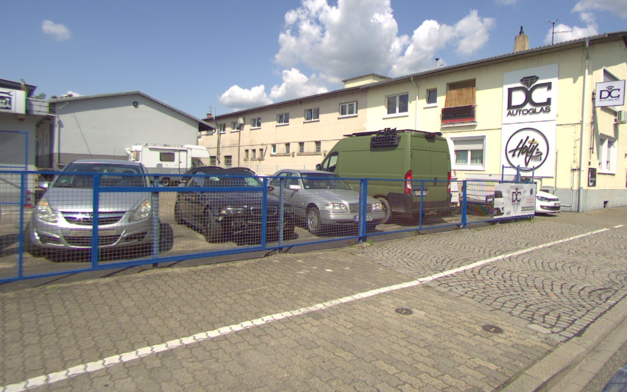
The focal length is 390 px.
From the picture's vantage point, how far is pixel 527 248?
25.2 ft

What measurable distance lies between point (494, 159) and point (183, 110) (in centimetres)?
2566

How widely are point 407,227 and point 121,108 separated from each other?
93.9ft

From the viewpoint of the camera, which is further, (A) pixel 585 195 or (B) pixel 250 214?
(A) pixel 585 195

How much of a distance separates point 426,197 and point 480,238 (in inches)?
57.7

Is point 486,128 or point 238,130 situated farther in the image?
point 238,130

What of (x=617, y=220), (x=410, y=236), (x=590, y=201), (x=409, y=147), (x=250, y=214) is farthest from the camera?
(x=590, y=201)

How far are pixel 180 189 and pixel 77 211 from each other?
1.20 meters

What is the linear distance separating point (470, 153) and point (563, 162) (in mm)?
4630

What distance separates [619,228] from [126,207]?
512 inches

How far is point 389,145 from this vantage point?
1059 cm

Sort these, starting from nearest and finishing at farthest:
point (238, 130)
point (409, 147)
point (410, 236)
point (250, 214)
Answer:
1. point (250, 214)
2. point (410, 236)
3. point (409, 147)
4. point (238, 130)

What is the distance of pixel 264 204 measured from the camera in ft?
20.0

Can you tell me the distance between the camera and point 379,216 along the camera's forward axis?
28.4ft

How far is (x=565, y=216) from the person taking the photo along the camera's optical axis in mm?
13987

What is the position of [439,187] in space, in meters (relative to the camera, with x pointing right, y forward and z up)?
(3.10, 9.40, 0.20)

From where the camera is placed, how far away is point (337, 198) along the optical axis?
8464 mm

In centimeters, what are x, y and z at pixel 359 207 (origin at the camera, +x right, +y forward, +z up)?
(91, 765, -21)

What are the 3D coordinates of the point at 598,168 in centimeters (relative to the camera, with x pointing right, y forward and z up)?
(1285, 1701, 118)

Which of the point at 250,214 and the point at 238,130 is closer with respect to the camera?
the point at 250,214

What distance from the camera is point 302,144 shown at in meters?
32.4

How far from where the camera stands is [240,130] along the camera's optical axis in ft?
132

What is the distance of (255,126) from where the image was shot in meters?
38.1
